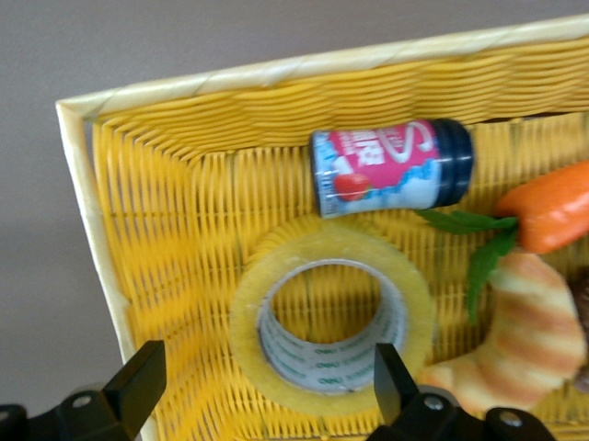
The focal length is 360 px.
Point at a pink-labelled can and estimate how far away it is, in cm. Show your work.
Position in the image: (414, 164)
Edge pixels: (314, 175), (473, 158)
Apparent size = √((473 - 314)² + (175 - 158)²) = 160 px
Physical size ≈ 7.8 cm
Depth = focal length · physical size / apparent size = 360 · 7.8 / 160 = 17.6 cm
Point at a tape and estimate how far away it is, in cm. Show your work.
Position in the image: (316, 378)
Edge pixels: (257, 388), (396, 250)
Apparent size = √((396 - 257)² + (388 - 250)²) = 196 px
Physical size ≈ 11.1 cm
Depth = focal length · physical size / apparent size = 360 · 11.1 / 196 = 20.4 cm
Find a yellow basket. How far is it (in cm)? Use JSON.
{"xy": [193, 167], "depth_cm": 22.0}
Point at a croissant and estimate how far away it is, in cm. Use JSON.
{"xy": [532, 349], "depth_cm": 21.1}
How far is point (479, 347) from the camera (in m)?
0.24
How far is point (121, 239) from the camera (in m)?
0.18
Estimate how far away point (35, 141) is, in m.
0.23
